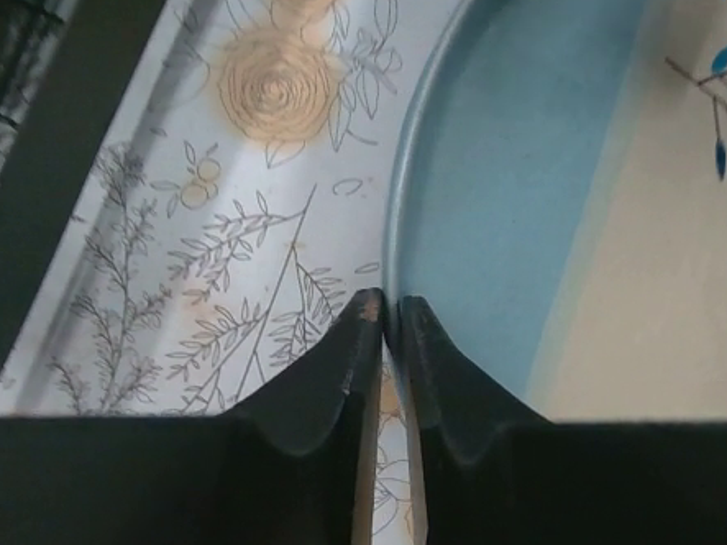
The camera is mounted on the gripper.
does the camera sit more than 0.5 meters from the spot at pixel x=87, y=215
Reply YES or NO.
NO
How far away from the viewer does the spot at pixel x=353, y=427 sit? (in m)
0.094 meters
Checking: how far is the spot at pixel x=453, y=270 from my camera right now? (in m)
0.154 meters
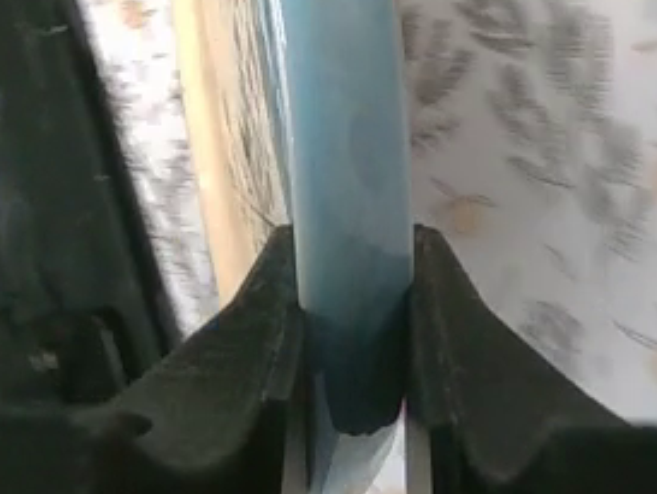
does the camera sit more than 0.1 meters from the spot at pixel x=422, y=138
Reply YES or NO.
YES
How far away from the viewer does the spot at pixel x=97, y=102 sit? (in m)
0.328 meters
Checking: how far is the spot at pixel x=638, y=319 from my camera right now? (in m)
0.239 meters
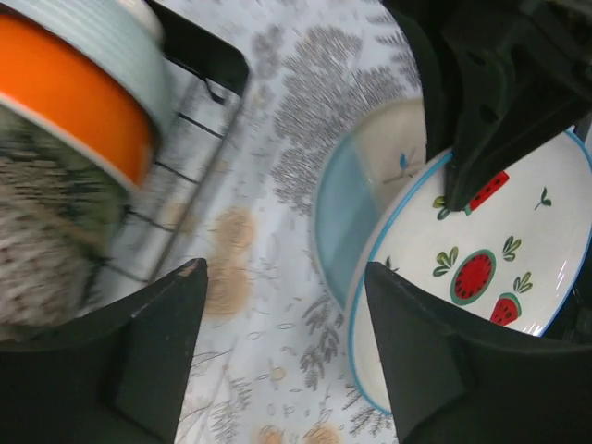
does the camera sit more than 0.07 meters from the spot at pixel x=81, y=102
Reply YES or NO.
YES
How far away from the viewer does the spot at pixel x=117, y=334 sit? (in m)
0.076 meters
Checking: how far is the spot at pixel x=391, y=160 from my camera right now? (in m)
0.285 meters
